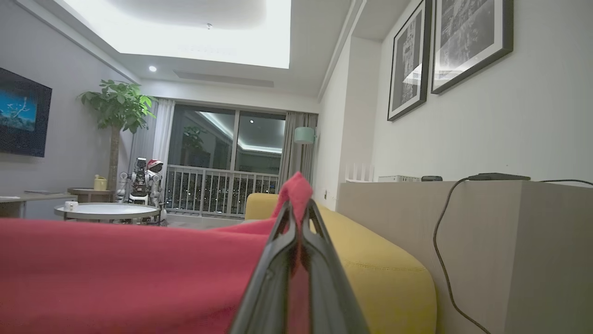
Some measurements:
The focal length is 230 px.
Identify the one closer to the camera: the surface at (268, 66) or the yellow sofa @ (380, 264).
The yellow sofa @ (380, 264).
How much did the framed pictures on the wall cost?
Can't tell from the photo.
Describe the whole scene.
This is a living room with pale walls, a recessed lit ceiling and large glass doors leading to a railed balcony, with darkness outside. A gripper in the foreground pinches some fabric near a couch, with a wooden-looking cabinet and framed pictures on the right. On the left are a wall-mounted screen, a leafy plant and a round table.
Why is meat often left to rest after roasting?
Resting lets the juices settle back through the meat, so less runs out when it is carved.
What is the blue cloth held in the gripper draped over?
The cloth in the gripper is red or pinkish-red, not blue.
